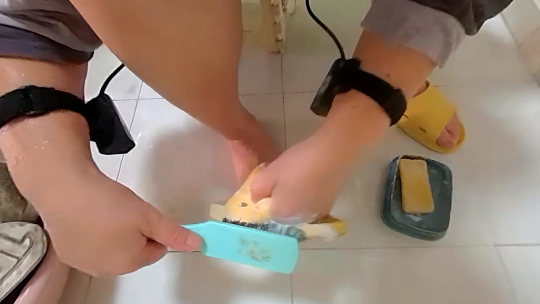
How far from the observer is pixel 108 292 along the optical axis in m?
0.430

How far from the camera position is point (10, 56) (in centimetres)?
23.6

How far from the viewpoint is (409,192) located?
45.1 cm

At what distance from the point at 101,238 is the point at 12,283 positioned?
17.9 centimetres

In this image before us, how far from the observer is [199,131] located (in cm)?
60.4

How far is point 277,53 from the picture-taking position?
0.674m

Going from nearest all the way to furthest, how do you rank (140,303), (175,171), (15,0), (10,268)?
(15,0) → (10,268) → (140,303) → (175,171)

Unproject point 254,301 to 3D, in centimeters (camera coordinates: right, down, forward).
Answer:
(-2.5, 23.4, 42.8)

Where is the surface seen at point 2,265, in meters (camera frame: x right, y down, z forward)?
(-0.303, 0.129, 0.309)

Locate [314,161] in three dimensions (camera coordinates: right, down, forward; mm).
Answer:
(43, 9, 261)

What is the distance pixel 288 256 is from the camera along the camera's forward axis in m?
0.265

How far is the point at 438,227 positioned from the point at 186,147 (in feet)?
1.608

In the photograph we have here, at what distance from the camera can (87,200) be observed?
224mm

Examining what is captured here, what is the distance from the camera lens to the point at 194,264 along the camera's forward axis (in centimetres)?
45.8

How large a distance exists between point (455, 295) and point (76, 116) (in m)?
0.590

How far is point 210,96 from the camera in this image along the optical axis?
31.6 cm

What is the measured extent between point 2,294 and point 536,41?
105.9cm

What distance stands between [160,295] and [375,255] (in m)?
0.356

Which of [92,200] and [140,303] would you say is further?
[140,303]

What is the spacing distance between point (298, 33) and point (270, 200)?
0.524 metres

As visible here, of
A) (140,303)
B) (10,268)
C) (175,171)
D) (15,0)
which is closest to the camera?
(15,0)

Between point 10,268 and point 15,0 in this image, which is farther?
point 10,268

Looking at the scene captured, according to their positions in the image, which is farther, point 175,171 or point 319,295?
point 175,171
